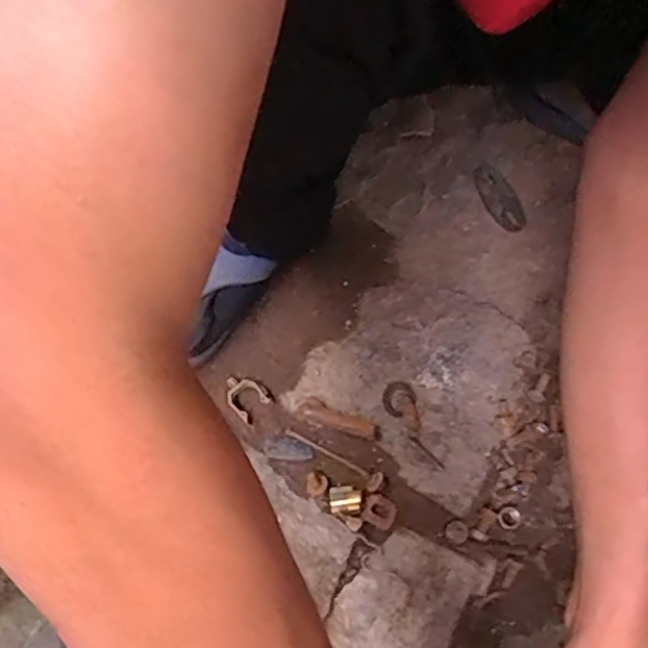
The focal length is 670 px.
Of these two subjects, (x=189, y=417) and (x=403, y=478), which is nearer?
(x=189, y=417)

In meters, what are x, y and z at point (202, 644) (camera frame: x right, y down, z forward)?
(-0.029, 0.077, 0.163)

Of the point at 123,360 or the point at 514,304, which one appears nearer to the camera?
the point at 123,360

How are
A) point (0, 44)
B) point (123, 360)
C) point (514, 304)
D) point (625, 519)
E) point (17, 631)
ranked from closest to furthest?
point (0, 44) → point (123, 360) → point (625, 519) → point (17, 631) → point (514, 304)

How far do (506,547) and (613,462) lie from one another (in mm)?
188

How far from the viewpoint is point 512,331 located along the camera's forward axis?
0.55 meters

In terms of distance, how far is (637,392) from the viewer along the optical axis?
34.4 cm

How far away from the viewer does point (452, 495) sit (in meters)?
0.52

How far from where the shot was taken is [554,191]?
60.2 cm

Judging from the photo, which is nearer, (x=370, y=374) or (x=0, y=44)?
(x=0, y=44)

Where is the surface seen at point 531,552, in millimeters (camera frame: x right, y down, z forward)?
(158, 173, 511)

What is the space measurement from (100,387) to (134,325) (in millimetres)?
14

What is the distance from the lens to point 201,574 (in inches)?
6.21

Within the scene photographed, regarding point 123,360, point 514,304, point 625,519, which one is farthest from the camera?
point 514,304

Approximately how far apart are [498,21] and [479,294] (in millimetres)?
283

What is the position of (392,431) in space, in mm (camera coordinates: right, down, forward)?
(54, 85, 533)

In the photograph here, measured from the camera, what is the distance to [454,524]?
51.6 cm

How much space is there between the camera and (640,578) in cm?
33.8

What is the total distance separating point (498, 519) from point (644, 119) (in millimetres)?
314

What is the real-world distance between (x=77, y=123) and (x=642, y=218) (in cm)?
30.7

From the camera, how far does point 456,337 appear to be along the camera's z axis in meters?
0.55

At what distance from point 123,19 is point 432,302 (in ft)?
1.54

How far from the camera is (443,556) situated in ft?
1.66
